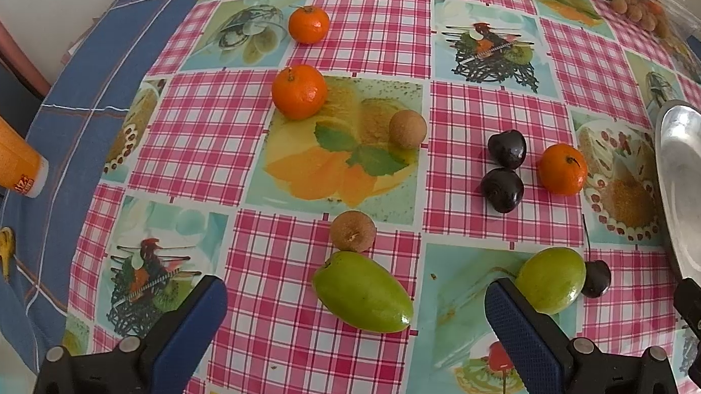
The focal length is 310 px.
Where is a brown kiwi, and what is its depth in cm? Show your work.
Pixel: (352, 231)
Opposite edges: (330, 227), (375, 233)
Apparent span = √((375 - 330)² + (233 - 227)²) = 45 px
Real span ≈ 2.5 cm
Distance = focal length × real span / apparent span = 310 × 2.5 / 45 = 17.2 cm
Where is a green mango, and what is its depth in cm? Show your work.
Pixel: (361, 293)
Opposite edges: (343, 321), (386, 269)
Apparent span = √((386 - 343)² + (321 - 269)²) = 67 px
Real span ≈ 3.4 cm
Distance = focal length × real span / apparent span = 310 × 3.4 / 67 = 15.7 cm
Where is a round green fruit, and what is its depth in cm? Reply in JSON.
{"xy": [551, 277], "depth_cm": 13.9}
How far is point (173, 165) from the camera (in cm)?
21.8
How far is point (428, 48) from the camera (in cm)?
24.2
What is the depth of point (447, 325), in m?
0.162
